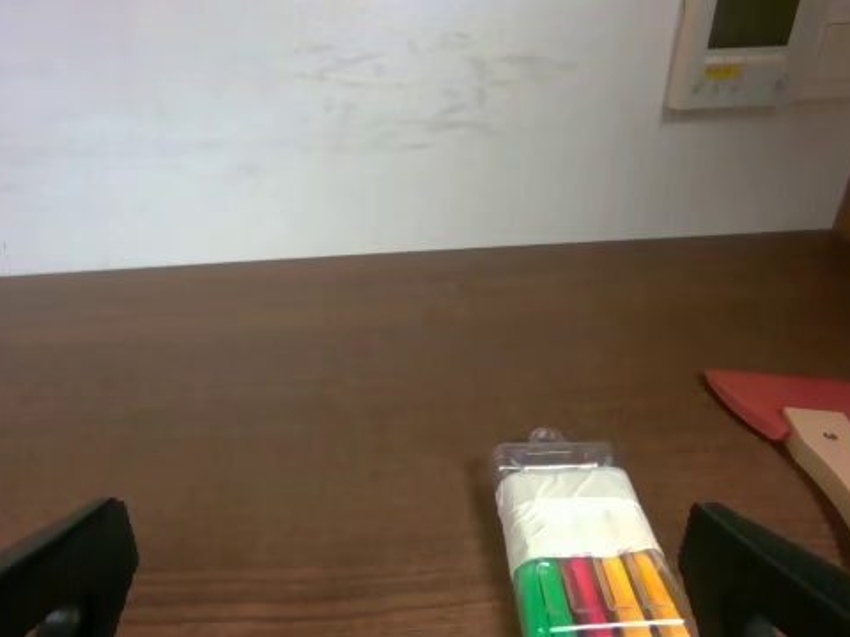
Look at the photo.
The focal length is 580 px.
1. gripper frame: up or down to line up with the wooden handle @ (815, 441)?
down
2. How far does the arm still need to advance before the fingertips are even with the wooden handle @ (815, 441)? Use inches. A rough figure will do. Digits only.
8
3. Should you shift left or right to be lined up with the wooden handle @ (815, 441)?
right
